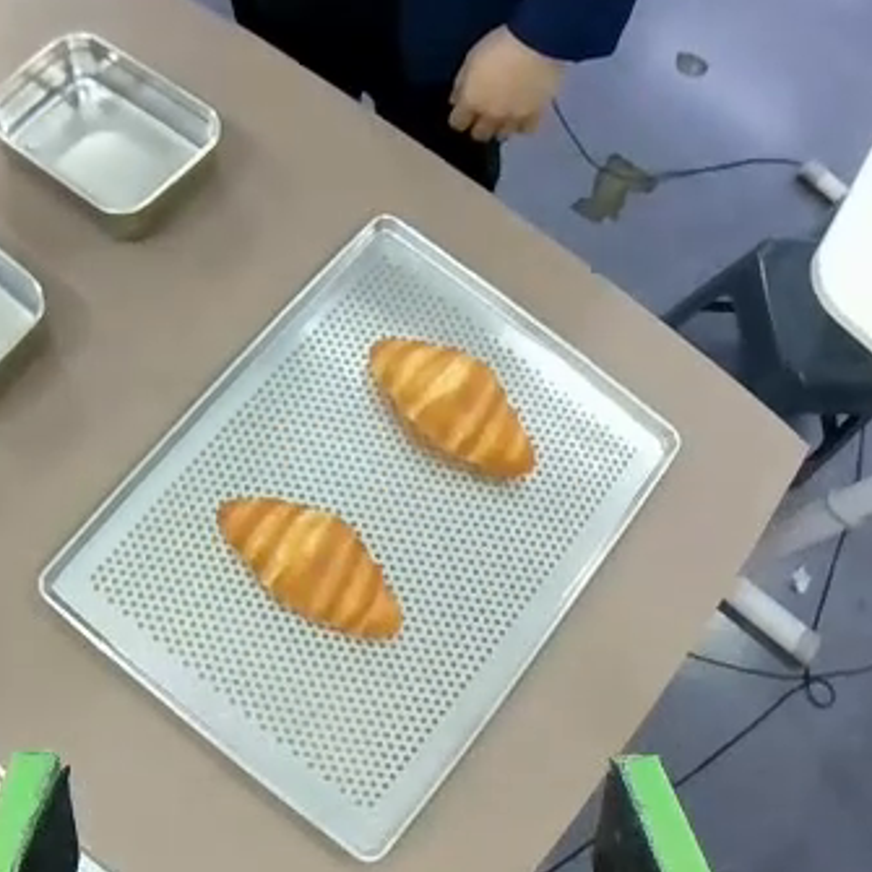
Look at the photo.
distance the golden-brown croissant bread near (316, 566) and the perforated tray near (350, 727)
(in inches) 4.6 in
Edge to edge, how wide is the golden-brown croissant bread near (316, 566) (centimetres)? 7.0 cm
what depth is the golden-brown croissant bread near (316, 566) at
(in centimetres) 62.3 cm
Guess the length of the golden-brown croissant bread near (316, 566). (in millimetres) 136 mm
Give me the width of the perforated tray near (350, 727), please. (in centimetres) 40.4 cm
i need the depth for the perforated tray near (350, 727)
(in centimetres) 64.1 cm
